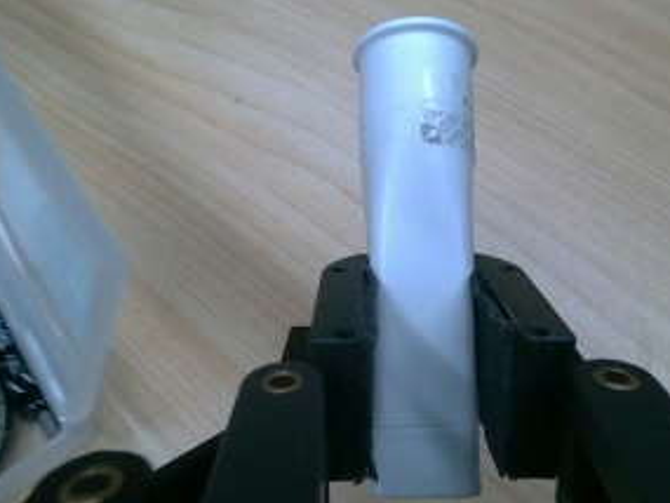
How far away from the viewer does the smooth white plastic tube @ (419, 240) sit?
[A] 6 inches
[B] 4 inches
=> B
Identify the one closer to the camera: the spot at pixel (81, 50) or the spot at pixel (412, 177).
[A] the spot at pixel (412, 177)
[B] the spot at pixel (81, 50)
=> A
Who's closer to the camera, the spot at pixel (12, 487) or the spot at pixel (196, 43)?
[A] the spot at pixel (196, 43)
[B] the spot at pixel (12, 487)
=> B
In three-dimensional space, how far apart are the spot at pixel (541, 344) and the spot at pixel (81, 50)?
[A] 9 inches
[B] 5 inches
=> A
